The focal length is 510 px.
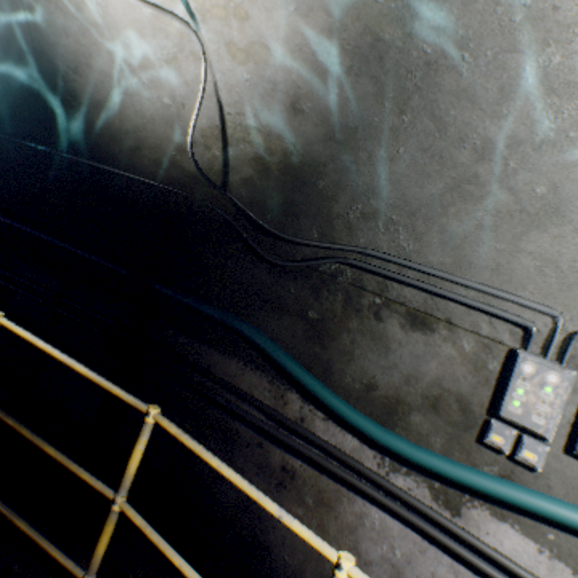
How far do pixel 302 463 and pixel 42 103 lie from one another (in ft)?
12.6

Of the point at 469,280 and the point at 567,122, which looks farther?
the point at 469,280

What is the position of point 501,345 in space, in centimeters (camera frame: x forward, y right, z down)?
(315, 125, 32)

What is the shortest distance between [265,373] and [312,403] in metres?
0.44

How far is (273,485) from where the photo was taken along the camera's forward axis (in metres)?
3.96

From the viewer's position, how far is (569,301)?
2.88m

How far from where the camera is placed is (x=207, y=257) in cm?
426

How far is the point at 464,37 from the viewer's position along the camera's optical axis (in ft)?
8.08

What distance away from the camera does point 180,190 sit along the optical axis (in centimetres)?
427

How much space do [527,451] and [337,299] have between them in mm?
1489

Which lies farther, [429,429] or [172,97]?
[172,97]

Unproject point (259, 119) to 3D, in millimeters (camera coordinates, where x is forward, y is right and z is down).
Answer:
(3620, -221, -1238)

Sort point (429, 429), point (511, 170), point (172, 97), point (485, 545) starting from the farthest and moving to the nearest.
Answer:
point (172, 97) → point (429, 429) → point (485, 545) → point (511, 170)

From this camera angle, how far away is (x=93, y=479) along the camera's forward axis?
2.90m

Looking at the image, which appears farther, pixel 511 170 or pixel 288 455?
pixel 288 455

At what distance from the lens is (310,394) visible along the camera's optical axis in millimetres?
3728

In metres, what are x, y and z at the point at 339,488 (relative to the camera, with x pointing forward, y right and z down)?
(3.68, 0.33, 1.35)

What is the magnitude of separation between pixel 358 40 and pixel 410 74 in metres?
0.35

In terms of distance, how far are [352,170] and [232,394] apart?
78.0 inches

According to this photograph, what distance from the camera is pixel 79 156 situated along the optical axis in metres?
4.55

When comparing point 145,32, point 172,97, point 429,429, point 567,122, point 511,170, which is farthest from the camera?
point 172,97

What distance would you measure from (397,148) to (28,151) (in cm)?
356

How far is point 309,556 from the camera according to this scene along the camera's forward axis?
3.74 m
